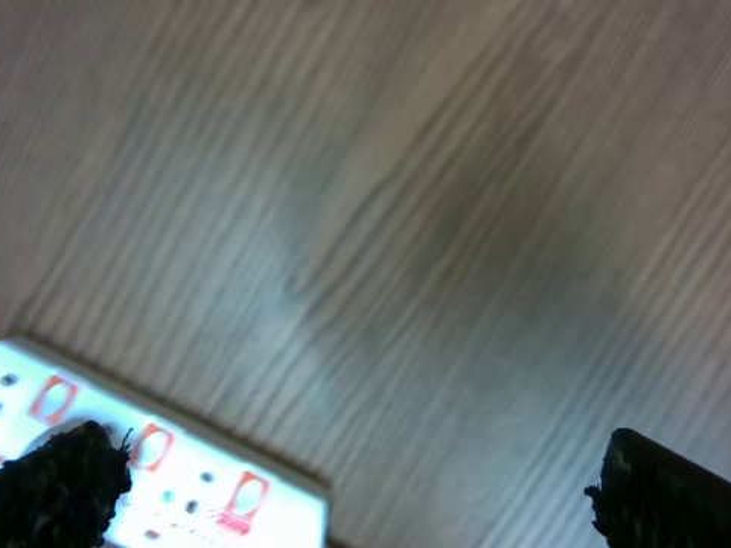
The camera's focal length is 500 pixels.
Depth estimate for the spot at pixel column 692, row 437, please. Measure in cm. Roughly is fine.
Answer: 27
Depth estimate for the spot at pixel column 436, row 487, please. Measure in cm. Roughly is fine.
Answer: 27
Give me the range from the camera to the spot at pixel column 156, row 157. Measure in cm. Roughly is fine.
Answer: 26
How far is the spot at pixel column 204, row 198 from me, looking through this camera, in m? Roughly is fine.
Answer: 0.26
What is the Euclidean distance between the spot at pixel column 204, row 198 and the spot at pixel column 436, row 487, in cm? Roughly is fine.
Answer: 20
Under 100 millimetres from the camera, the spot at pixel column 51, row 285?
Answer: no
